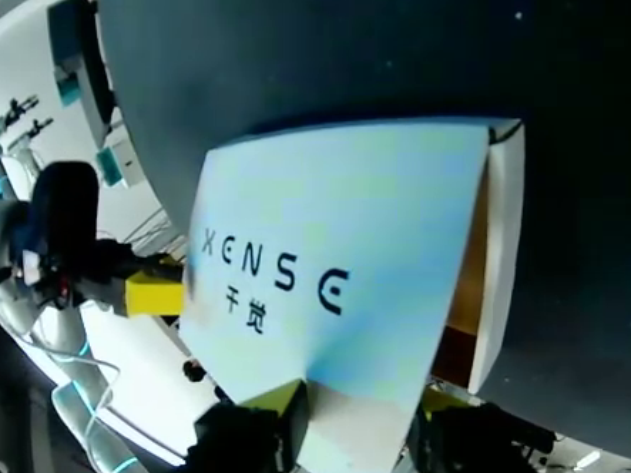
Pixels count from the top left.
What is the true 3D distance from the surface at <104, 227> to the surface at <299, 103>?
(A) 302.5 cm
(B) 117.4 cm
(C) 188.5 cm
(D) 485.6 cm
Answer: A
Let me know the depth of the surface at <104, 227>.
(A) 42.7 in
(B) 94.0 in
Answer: B
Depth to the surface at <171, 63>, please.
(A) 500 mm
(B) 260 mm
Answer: B
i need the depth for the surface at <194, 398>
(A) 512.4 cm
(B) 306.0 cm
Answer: B
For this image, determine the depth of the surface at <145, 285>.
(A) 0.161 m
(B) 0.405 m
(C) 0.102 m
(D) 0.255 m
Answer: A
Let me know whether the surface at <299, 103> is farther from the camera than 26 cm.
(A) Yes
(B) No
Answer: B
